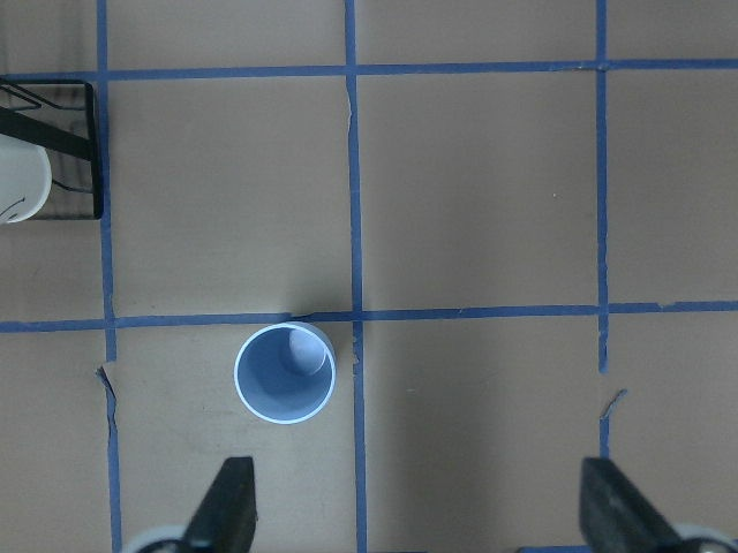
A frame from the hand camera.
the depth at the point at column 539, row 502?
roughly 0.526 m
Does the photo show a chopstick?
no
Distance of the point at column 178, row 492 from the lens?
roughly 0.524 m
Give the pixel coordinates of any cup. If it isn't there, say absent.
column 285, row 373
